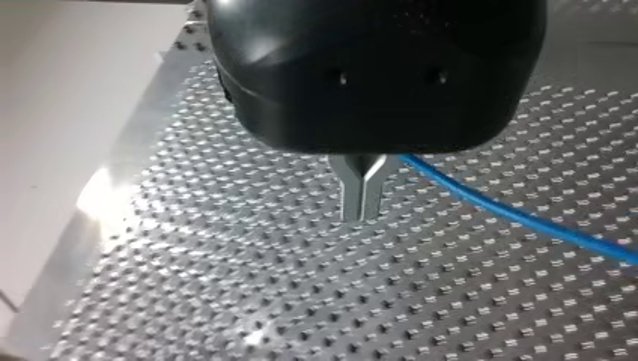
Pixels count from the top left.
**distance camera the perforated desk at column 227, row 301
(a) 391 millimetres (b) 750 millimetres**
a

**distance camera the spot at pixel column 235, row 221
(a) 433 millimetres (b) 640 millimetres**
a

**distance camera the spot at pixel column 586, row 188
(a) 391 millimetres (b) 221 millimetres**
a

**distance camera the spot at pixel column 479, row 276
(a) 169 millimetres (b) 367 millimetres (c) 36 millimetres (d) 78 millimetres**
b

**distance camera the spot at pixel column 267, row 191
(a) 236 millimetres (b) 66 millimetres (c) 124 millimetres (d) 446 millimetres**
d

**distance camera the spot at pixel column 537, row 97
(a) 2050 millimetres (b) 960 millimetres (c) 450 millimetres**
c

